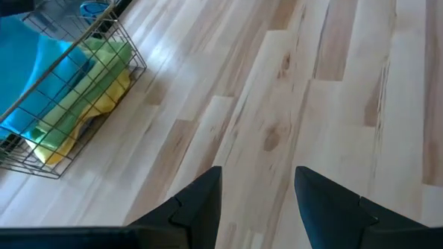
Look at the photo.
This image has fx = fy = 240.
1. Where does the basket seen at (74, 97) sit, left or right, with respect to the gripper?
left
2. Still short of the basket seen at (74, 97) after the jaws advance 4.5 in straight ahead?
yes
